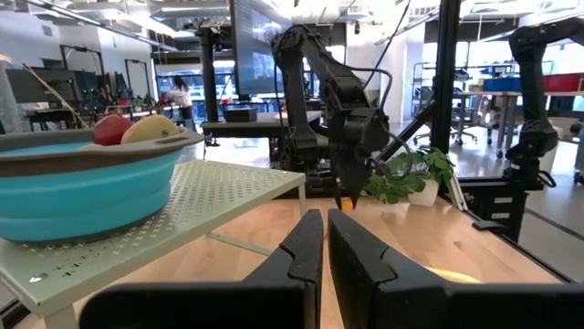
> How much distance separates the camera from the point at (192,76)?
5.16 meters
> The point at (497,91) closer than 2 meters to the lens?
no
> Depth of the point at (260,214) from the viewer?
0.67 meters
